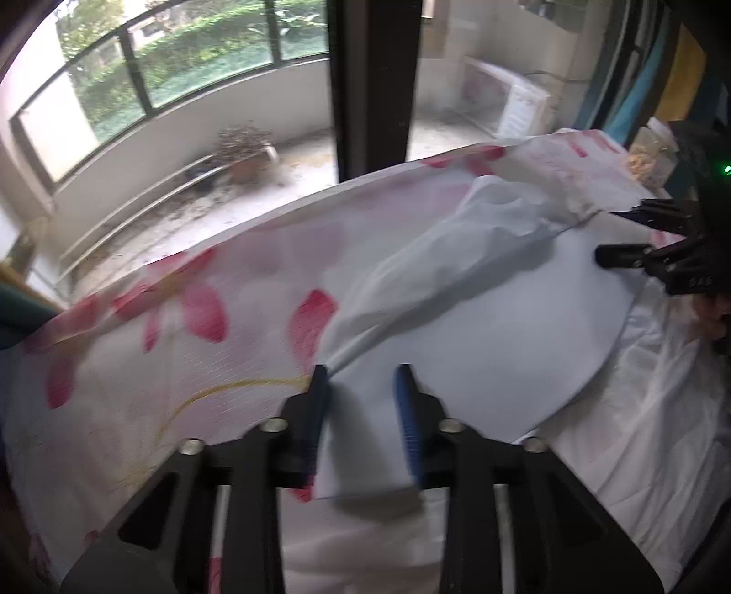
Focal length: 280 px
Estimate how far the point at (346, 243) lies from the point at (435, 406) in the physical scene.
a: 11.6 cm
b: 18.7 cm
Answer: a: 11.6 cm
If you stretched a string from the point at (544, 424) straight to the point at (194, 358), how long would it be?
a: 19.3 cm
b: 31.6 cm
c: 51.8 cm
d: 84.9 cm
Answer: a: 19.3 cm
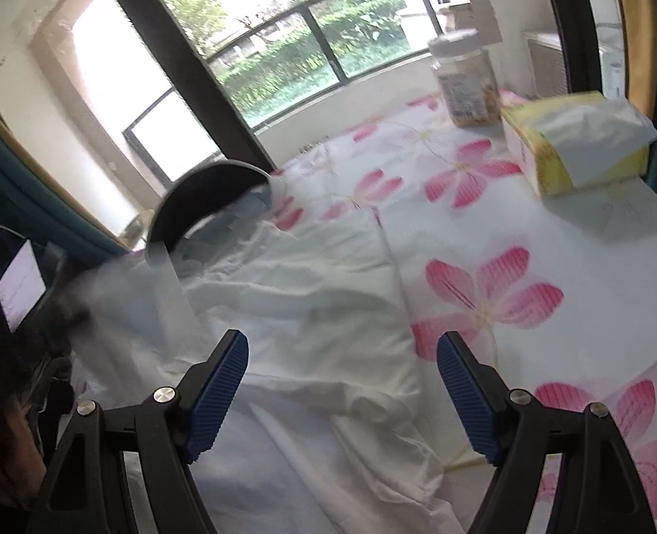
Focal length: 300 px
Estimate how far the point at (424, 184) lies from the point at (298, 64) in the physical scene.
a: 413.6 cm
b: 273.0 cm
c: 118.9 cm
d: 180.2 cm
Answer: d: 180.2 cm
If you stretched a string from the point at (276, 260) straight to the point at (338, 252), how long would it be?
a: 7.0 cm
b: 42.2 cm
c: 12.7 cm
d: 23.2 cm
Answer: a: 7.0 cm
